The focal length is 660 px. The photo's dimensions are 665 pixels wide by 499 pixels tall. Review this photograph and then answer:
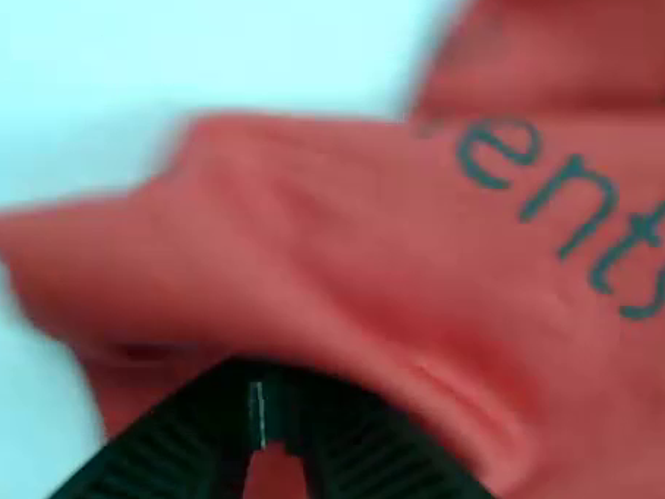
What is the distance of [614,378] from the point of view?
14.3 cm

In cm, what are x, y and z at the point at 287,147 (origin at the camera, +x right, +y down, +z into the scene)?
(-0.9, -2.1, 13.4)

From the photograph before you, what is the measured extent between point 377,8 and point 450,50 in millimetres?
17

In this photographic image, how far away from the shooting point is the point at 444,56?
13.2 cm

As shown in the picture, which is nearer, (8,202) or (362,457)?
(362,457)

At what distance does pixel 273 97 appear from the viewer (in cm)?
13.4

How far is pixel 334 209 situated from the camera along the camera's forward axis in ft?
0.445

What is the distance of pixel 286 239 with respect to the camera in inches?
5.33

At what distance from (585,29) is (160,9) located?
83 millimetres

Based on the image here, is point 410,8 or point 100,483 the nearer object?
point 100,483

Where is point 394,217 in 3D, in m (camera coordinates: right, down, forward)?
(0.013, -0.007, 0.136)

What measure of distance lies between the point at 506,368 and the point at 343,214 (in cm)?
4.8

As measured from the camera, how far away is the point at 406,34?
0.430 feet

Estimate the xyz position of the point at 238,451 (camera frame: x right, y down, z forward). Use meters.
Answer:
(-0.016, 0.034, 0.111)

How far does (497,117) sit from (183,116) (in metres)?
0.063

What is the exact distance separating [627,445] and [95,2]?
0.471 feet

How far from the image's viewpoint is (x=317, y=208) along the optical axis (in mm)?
136

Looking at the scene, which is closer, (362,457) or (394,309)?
(362,457)

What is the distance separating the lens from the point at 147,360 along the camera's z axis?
0.146 metres

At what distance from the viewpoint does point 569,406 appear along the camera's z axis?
143 millimetres

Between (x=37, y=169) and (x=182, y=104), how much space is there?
35mm
